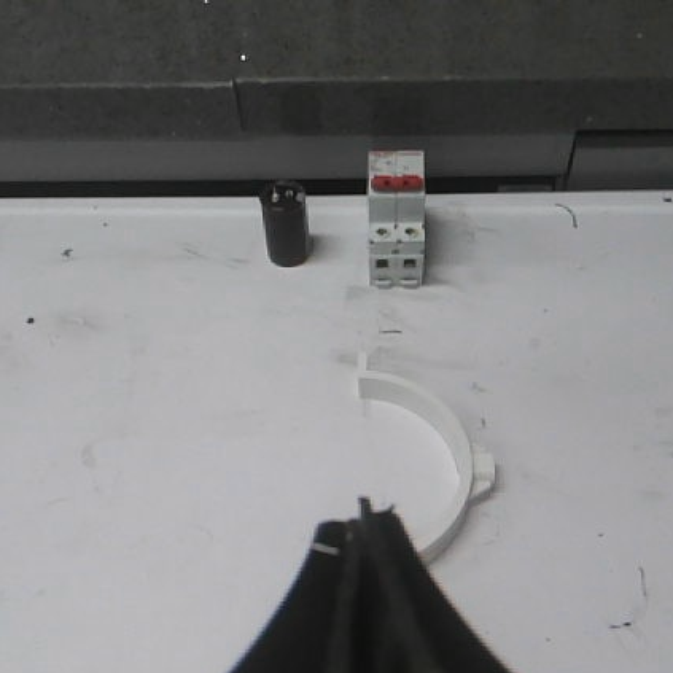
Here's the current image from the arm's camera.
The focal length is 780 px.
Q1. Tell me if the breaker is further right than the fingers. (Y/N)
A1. Y

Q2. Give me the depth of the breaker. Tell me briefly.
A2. Maybe 48.8 cm.

